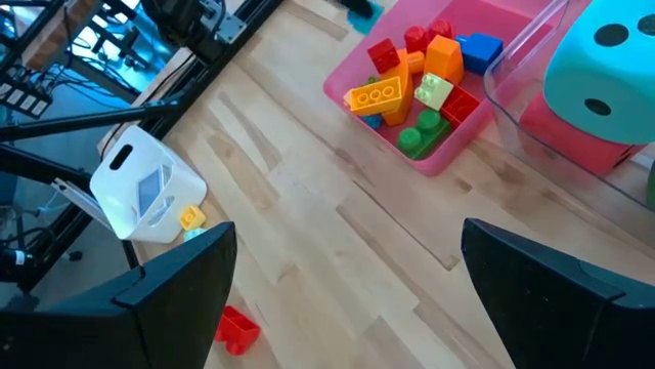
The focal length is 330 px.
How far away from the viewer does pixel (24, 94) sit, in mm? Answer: Depth: 1403 millimeters.
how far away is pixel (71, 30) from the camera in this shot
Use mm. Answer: Roughly 1299 millimeters from the viewpoint.
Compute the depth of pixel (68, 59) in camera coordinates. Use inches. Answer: 54.1 inches, roughly.
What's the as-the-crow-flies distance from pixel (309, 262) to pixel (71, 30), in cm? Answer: ~148.9 centimeters
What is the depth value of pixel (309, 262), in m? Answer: It's about 0.434 meters away.
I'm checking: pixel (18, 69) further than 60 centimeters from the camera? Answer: Yep.
